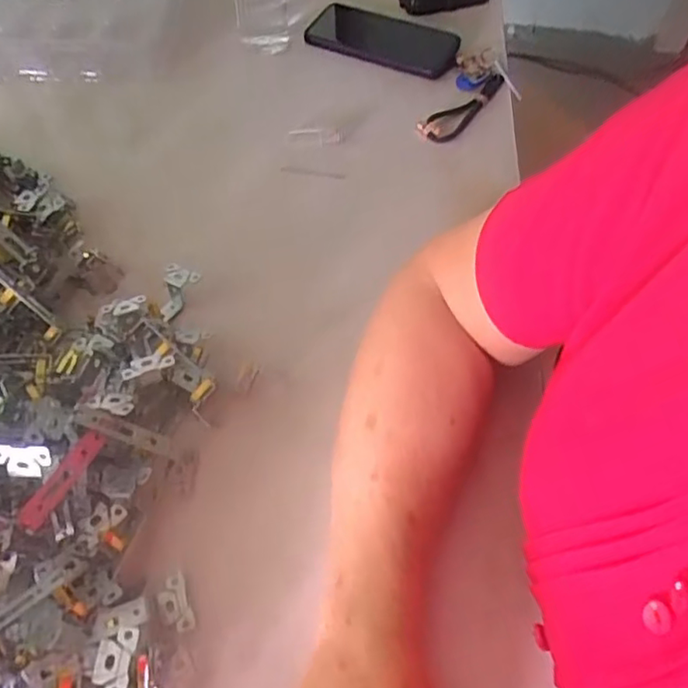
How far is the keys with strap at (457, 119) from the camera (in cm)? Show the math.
Endpoints: (416, 130), (508, 76)
Physical size ≈ 10.9 cm
Apparent size = √((508 - 416)² + (130 - 76)²) = 107 px
Focal length ≈ 610 px
Distance from the camera = focal length · physical size / apparent size = 610 · 10.9 / 107 = 62.1 cm
